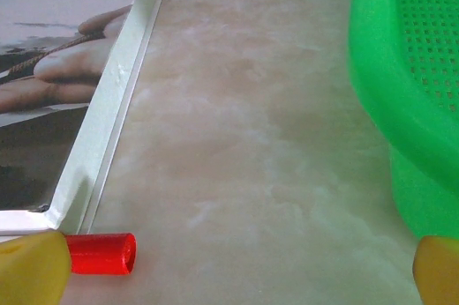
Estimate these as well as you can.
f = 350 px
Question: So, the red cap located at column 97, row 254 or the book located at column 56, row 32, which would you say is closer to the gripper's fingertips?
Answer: the red cap

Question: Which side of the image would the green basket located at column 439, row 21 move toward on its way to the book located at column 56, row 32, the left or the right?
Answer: left

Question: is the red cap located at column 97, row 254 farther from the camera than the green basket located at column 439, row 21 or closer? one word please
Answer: closer

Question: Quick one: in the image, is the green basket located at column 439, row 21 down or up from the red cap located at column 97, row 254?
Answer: up

